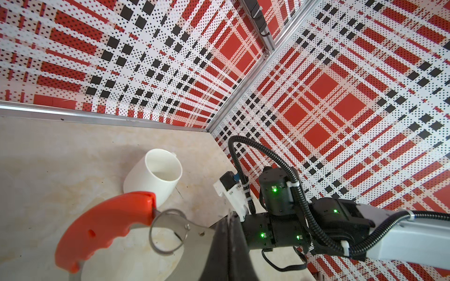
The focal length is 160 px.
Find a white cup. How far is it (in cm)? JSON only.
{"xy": [144, 180], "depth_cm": 29.0}
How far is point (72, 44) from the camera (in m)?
0.315
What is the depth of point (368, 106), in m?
0.545
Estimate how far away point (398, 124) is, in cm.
51.0
